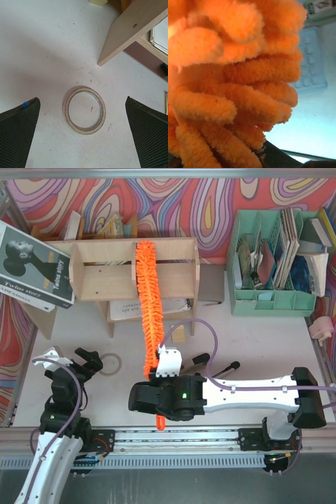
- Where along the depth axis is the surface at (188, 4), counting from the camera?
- Approx. 6.3 centimetres
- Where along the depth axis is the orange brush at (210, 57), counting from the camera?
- Approx. 6.3 centimetres
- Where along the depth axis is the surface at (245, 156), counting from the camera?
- Approx. 7.1 centimetres
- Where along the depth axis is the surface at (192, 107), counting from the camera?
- Approx. 6.8 centimetres
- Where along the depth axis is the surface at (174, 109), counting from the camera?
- Approx. 7.1 centimetres
